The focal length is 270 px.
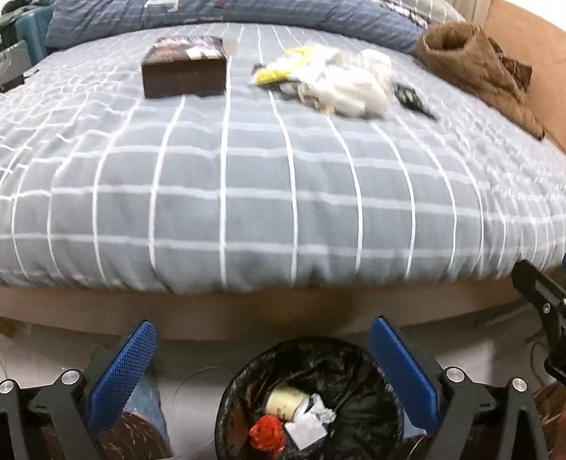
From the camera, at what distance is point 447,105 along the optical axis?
409 mm

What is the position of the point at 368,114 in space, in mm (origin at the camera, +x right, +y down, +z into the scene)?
(93, -125, 259)

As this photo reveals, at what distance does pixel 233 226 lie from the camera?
0.172 m

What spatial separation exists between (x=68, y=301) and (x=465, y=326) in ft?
3.217

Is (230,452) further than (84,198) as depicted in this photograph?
Yes

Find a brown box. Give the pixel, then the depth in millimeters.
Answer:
(184, 70), 225 millimeters

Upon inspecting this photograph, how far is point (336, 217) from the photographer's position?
0.184 meters

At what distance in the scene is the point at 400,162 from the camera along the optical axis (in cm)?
21.0

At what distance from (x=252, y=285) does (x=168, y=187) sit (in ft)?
0.296

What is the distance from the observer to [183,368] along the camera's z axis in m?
0.527

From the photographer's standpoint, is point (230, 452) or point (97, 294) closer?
point (97, 294)

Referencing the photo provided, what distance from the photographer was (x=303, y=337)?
1.208 feet

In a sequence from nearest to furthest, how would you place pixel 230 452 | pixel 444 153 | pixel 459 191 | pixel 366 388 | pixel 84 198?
pixel 84 198 < pixel 459 191 < pixel 444 153 < pixel 230 452 < pixel 366 388

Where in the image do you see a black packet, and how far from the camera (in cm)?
(410, 96), 35.8 cm

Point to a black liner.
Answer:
(232, 403)

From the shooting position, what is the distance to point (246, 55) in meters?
0.390

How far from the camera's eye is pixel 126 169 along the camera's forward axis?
0.167 meters

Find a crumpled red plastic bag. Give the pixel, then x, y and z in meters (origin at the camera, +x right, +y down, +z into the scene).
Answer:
(266, 431), at (-0.023, 0.384, 0.407)

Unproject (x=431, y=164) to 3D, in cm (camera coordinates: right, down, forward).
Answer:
(14.0, -6.3, 21.9)

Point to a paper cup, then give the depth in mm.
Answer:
[286,398], 451 mm

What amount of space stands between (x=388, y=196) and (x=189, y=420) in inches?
23.13

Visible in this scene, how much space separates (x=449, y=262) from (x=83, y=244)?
0.301 metres
